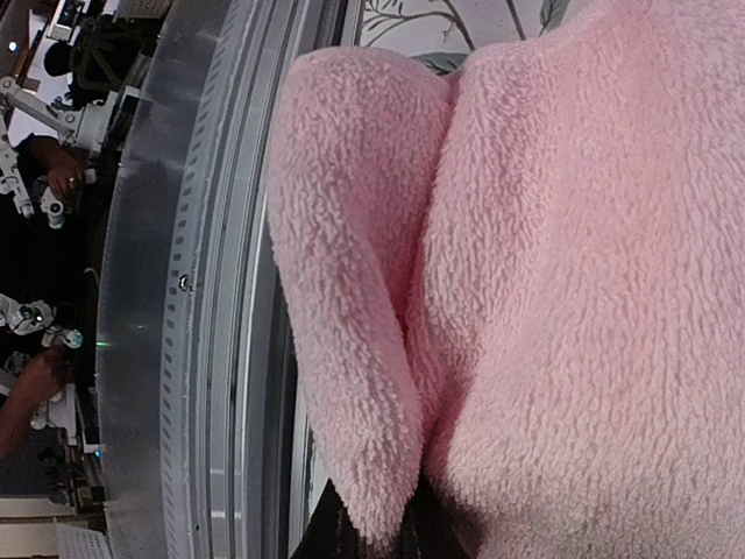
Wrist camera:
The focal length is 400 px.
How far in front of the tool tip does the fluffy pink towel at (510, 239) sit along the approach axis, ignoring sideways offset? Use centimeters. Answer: 1.0 centimeters
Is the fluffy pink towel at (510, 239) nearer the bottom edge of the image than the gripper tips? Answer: No
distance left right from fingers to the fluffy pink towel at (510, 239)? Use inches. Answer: Right: 1.0 inches
